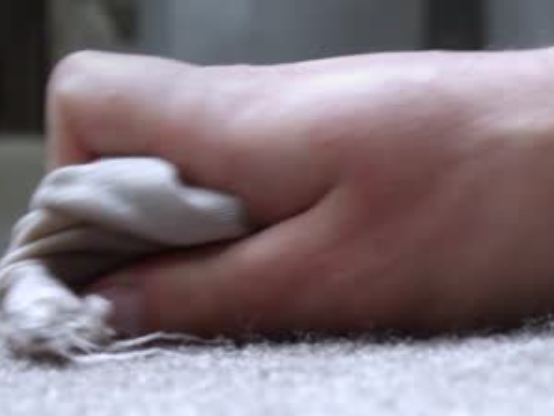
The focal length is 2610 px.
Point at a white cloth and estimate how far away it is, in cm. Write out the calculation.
Position in the image: (96, 249)
Edges: (0, 327), (185, 183)
Size in the image = √((185 - 0)² + (327 - 183)²) = 234 px
Real size ≈ 4.5 cm
Depth = focal length · real size / size in the image = 2610 · 4.5 / 234 = 50.2 cm
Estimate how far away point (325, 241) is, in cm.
49.9
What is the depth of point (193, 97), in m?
0.51
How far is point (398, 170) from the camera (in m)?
0.49
